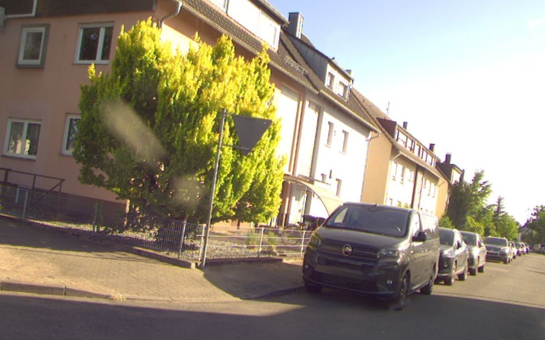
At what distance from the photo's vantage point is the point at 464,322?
370 inches

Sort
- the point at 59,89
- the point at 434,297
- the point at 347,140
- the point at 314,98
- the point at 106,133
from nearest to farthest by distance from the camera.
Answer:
the point at 106,133
the point at 434,297
the point at 59,89
the point at 314,98
the point at 347,140

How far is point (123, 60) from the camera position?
38.2 feet

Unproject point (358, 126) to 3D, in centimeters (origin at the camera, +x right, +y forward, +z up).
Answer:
(522, 3263, 251)

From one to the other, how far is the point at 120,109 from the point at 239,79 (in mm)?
2668

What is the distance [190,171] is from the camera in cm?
1054

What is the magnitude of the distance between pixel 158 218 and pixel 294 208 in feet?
49.5

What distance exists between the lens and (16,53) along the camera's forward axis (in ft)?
60.0

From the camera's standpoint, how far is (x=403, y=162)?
43.8 metres

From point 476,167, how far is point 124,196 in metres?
61.9

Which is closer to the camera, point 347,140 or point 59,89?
point 59,89

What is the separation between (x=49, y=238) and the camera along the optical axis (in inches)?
436

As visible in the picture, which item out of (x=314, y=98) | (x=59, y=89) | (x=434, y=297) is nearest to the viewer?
(x=434, y=297)

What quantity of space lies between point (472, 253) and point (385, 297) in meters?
13.2

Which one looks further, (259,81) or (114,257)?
(259,81)

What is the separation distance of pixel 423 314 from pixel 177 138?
5.66 metres

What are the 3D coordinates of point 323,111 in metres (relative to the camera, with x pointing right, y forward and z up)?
(2.60, 27.50, 2.85)

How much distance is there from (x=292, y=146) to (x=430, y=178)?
108 feet

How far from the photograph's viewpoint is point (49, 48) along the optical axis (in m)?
17.6

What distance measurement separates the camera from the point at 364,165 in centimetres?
3437

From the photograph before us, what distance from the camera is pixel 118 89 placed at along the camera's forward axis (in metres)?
11.1

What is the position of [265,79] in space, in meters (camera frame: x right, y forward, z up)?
(-0.18, 13.22, 2.14)
